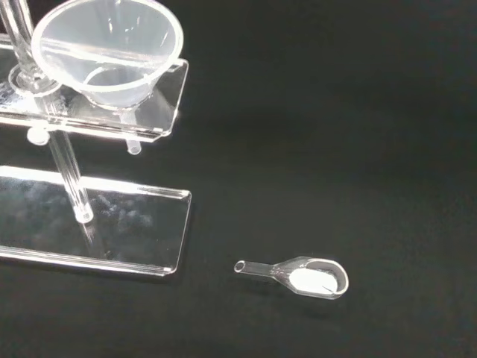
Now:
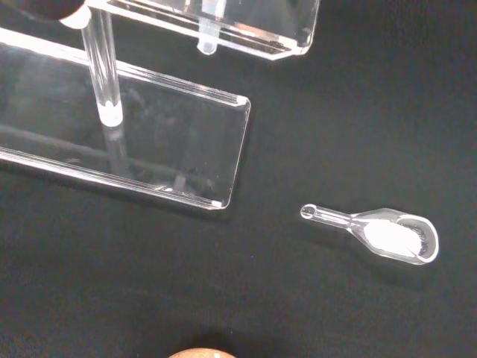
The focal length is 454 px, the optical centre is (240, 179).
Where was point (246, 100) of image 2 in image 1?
[188, 192]
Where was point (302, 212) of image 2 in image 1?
[235, 267]
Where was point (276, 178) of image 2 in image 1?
[215, 246]
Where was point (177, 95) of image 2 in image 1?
[136, 195]
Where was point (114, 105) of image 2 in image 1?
[84, 205]
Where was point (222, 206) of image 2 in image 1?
[171, 270]
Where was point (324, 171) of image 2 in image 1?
[253, 236]
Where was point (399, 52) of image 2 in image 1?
[306, 145]
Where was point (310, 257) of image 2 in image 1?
[246, 303]
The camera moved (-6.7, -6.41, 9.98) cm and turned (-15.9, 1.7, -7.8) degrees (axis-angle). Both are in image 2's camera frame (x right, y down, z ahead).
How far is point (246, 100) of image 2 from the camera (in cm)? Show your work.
Match in image 1: (188, 192)
Lens distortion: small
Without the rotation = (188, 192) rotated by (15.9, -1.7, 7.8) degrees = (180, 55)
Disparity in x = 180 - 246 = -66 px
Pixels from centre = 180 - 240 = -60 px
Depth = (focal length * move right - pixels from centre * move ahead) / disparity = (454 * (-6.7) - (-60) * 9.98) / (-66) = (-3041.8 - (-598.8)) / (-66) = -2443 / (-66) = 37.0 cm
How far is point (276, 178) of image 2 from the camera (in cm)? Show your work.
Match in image 1: (215, 246)
Lens distortion: small
Without the rotation = (215, 246) rotated by (15.9, -1.7, 7.8) degrees = (201, 115)
Disparity in x = 201 - 276 = -75 px
Pixels from centre = 201 - 240 = -39 px
Depth = (focal length * move right - pixels from centre * move ahead) / disparity = (454 * (-6.7) - (-39) * 9.98) / (-75) = (-3041.8 - (-389.22)) / (-75) = -2652.58 / (-75) = 35.4 cm
